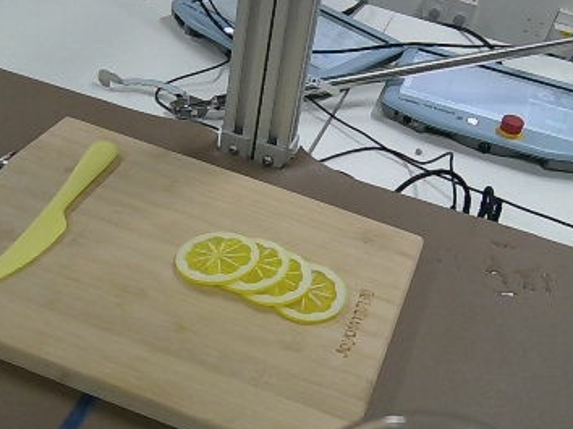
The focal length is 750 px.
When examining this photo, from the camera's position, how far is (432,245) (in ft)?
2.067

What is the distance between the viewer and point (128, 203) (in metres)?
0.591

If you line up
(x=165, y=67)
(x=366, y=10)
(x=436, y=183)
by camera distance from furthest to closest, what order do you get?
(x=366, y=10) → (x=165, y=67) → (x=436, y=183)

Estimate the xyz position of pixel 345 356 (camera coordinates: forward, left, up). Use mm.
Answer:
(497, -39, -95)

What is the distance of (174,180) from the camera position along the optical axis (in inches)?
24.45

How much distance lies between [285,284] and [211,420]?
0.388 feet

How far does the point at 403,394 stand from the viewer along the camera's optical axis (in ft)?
1.645

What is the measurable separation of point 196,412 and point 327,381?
0.085 metres

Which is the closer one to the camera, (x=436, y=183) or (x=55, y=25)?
(x=436, y=183)

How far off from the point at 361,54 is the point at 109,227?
0.607 m

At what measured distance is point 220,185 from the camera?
62.4 cm

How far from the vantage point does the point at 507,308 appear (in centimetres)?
58.1

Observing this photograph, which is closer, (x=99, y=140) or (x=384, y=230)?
(x=384, y=230)

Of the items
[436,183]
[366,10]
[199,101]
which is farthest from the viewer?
[366,10]

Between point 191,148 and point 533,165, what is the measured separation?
494mm

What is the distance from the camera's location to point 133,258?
1.782 ft

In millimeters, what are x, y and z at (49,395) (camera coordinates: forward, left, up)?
(466, 141, -109)

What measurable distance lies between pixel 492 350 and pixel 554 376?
4.7 cm

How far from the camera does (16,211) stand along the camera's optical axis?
1.853 ft

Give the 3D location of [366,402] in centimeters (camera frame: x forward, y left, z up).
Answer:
(47.2, -5.1, -11.9)

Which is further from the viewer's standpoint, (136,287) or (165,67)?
(165,67)

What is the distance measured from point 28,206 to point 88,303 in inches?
4.34

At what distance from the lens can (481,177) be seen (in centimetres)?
91.7
